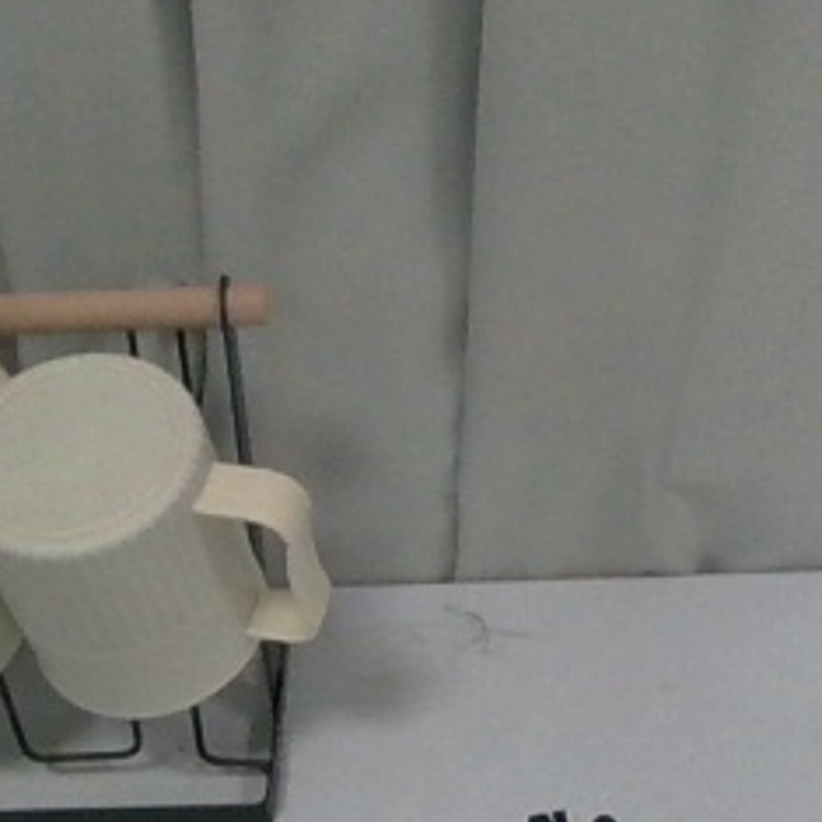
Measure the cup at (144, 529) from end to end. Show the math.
Actual span ≈ 11.7 cm
Edges: (51, 362), (229, 679)
Span in the image = √((229 − 51)² + (679 − 362)²) = 364 px
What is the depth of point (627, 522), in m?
0.598
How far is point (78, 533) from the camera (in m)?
0.388
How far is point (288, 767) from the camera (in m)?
0.522
